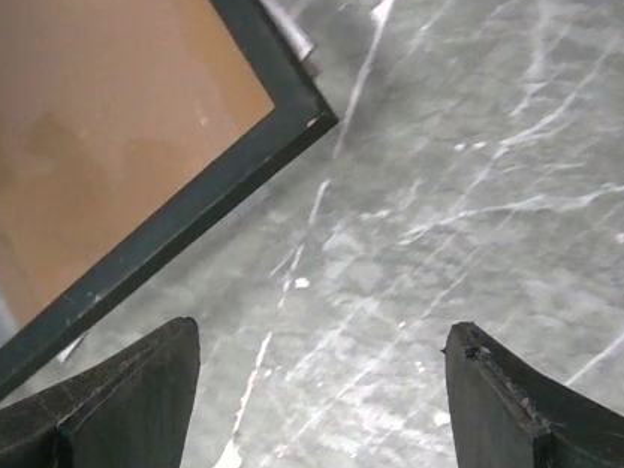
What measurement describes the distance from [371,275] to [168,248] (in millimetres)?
127

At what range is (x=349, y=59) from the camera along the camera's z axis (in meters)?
0.376

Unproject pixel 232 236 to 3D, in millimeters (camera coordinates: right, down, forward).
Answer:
(-49, 2, 414)

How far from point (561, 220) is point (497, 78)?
0.081 m

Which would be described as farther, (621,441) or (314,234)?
(314,234)

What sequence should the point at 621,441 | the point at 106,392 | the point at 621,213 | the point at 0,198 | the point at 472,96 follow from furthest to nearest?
the point at 0,198 → the point at 472,96 → the point at 621,213 → the point at 106,392 → the point at 621,441

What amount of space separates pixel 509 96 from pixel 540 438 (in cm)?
28.1

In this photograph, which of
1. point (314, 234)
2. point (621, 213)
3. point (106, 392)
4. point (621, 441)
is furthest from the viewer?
point (314, 234)

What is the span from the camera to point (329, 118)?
365 millimetres

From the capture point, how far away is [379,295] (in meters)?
0.364

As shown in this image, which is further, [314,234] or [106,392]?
[314,234]

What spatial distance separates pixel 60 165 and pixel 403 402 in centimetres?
30.7

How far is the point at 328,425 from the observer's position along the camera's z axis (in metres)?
0.378

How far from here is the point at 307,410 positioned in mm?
385

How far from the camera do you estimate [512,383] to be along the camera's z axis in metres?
0.099

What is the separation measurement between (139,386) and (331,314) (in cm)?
27.3

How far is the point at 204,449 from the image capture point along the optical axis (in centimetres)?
42.3

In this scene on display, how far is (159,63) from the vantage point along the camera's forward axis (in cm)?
44.3

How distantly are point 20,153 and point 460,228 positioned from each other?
0.354 meters

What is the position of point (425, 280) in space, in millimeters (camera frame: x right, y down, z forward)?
(62, 25, 351)

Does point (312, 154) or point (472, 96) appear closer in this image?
point (472, 96)

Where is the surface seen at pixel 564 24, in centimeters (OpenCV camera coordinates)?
(12.6, -10.4, 31.8)

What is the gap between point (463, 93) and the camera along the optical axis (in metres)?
0.343
